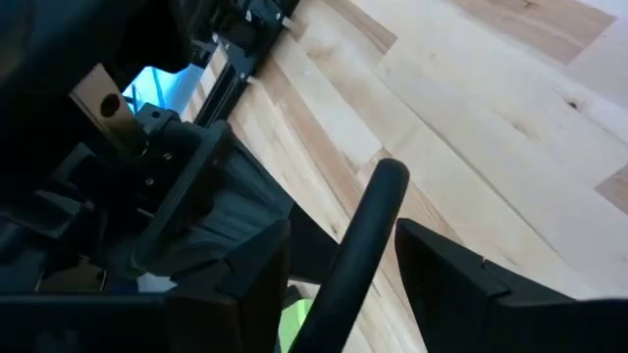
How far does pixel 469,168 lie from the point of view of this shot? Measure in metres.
0.259 metres

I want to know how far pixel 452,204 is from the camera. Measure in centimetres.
26.4 centimetres

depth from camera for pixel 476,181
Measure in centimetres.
25.4 centimetres

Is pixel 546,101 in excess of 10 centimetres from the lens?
yep

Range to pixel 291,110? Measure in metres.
0.448 metres

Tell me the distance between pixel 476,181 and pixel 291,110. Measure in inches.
10.7 inches

